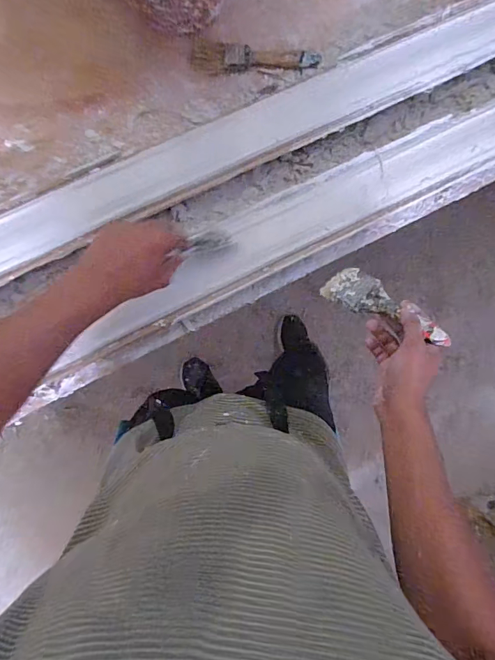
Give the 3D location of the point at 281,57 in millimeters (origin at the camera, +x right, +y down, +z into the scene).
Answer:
(54, -427, 632)

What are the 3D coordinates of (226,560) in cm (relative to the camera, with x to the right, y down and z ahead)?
(-1.4, 15.4, 28.6)

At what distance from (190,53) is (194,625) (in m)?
0.703

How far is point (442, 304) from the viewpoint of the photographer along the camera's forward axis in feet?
5.019

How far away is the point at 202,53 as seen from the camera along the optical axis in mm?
622

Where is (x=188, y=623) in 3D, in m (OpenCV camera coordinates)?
(-0.033, 0.162, 0.239)

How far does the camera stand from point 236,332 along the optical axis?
1.388 metres

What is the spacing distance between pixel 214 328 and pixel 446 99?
0.918 meters

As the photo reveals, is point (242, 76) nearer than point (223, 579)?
No

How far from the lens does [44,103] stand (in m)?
0.623

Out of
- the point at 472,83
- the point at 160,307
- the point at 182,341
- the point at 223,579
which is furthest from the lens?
the point at 182,341

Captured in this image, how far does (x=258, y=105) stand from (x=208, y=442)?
470mm

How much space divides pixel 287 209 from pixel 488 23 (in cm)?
43.8

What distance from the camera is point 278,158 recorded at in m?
0.633

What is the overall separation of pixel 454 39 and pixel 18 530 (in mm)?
1764

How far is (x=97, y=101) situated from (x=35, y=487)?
128.6cm

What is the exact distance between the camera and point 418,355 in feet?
1.560

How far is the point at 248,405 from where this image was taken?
579mm

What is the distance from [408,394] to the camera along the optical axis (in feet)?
1.534

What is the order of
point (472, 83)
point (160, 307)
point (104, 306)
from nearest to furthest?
point (104, 306)
point (160, 307)
point (472, 83)

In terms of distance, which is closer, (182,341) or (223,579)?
(223,579)

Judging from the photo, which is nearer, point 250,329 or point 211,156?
point 211,156

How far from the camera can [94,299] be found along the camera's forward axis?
0.432 metres
